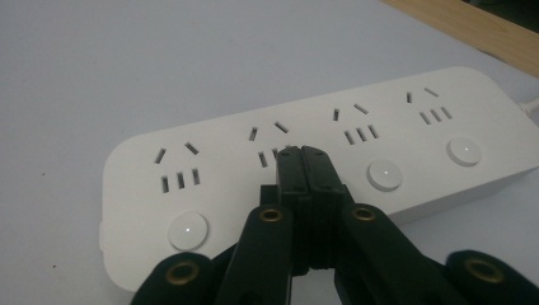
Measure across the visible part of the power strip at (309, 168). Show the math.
Physical span ≈ 20.0 cm
Opposite edges: (103, 221), (524, 115)
Apparent span = √((524 − 103)² + (221 − 115)²) = 434 px
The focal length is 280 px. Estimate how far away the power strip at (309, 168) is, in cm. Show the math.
Depth = focal length × physical span / apparent span = 280 × 20.0 / 434 = 12.9 cm
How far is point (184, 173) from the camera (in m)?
0.116
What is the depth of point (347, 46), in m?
0.211
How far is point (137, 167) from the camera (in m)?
0.117
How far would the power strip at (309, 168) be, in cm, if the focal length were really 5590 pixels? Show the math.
Depth = focal length × physical span / apparent span = 5590 × 20.0 / 434 = 257.6 cm
